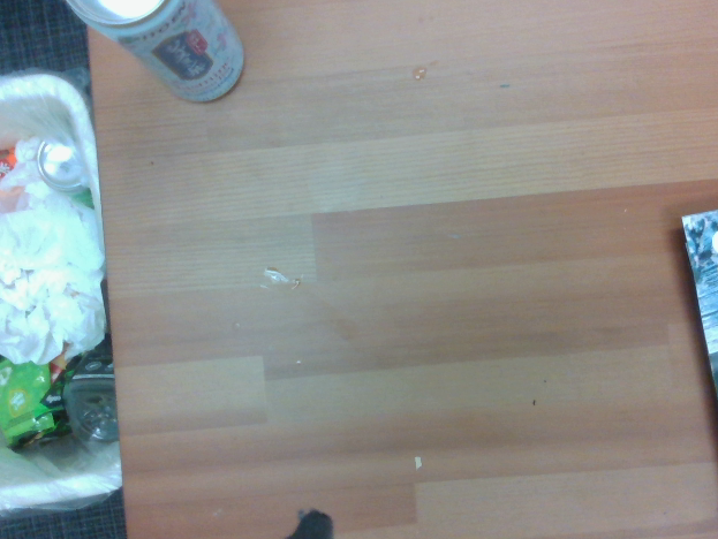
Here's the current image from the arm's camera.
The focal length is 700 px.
viewer distance to the trash bin near x=50, y=491 ... 0.572 meters
lens-to-can near x=175, y=43 distance ... 0.342 meters
sensor-to-pixel x=318, y=147 distance ... 0.447 meters
